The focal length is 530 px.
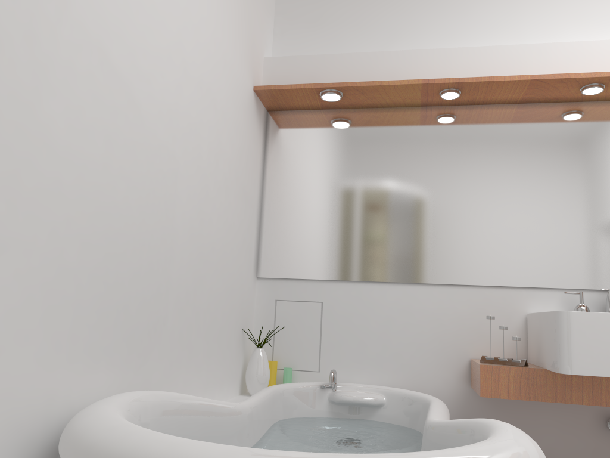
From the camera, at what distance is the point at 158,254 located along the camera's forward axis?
163cm

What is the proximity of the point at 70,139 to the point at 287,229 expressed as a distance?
155 cm

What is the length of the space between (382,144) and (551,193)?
826 mm

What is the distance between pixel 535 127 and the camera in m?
2.52

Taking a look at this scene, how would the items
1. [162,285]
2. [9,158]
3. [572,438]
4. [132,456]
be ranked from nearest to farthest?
[132,456] < [9,158] < [162,285] < [572,438]

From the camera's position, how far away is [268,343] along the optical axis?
251 centimetres

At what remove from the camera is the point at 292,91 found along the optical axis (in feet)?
8.37

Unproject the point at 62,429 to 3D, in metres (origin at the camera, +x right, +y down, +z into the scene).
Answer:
(-0.55, 0.45, 1.20)

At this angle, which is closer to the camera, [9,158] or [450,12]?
[9,158]

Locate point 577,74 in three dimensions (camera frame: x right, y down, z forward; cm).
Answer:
(117, -66, 227)

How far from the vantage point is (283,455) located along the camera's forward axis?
2.52 feet

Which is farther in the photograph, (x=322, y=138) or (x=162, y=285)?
(x=322, y=138)

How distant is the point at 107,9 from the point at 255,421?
4.32 feet

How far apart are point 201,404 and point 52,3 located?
108cm

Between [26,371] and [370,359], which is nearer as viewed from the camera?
[26,371]

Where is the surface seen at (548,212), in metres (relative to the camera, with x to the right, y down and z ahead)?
(1.13, -0.08, 2.44)

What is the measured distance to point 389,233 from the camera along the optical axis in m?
2.57

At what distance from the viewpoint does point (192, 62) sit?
1.86 m

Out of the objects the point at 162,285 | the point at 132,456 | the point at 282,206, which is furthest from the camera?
the point at 282,206

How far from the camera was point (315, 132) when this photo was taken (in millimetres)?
2737

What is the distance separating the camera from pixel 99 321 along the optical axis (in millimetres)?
1331

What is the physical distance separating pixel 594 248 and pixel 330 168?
4.19 feet

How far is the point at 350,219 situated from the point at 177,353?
3.81 ft
